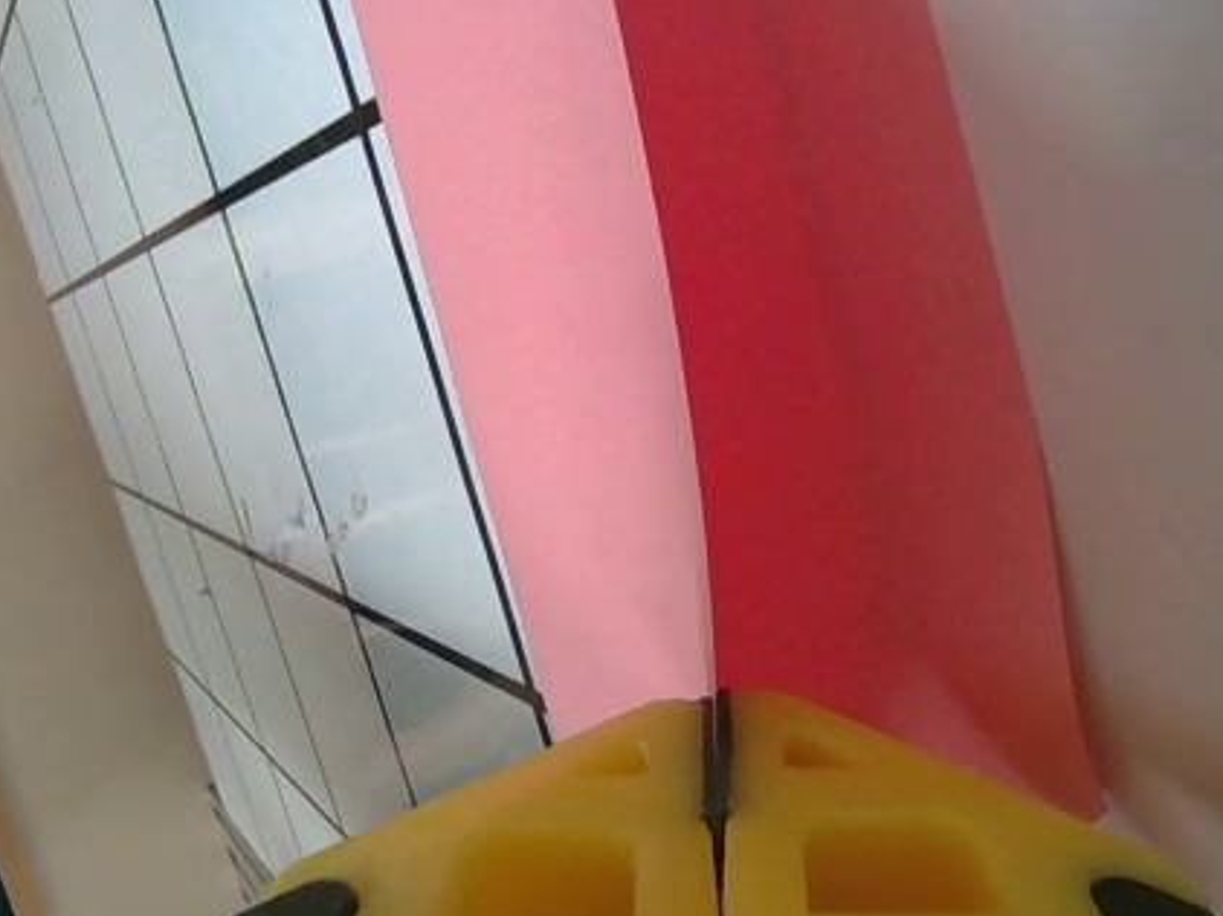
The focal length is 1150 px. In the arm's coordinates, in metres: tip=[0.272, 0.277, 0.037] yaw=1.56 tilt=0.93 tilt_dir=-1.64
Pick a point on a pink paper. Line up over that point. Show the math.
Pink paper: at (885, 586)
Going straight down, the gripper lands at: (913, 648)
Offset right in the image ≈ -0.004 m
Offset up in the image ≈ 0.005 m
Image right, in the arm's axes = (cos(yaw), sin(yaw)) = (cos(1.56), sin(1.56)) = (0.011, 1.000)
Image up, in the arm's axes = (-sin(yaw), cos(yaw)) = (-1.000, 0.011)
Move = offset right · image right + offset up · image up = -0.004 · (0.011, 1.000) + 0.005 · (-1.000, 0.011) = (-0.005, -0.004) m
Goal = tip + move = (0.272, 0.277) + (-0.005, -0.004) = (0.267, 0.273) m
Length of the move = √((-0.005)² + (-0.004)²) = 0.006 m
Lined up already (within 0.02 m)? 0.006 < 0.02, so yes
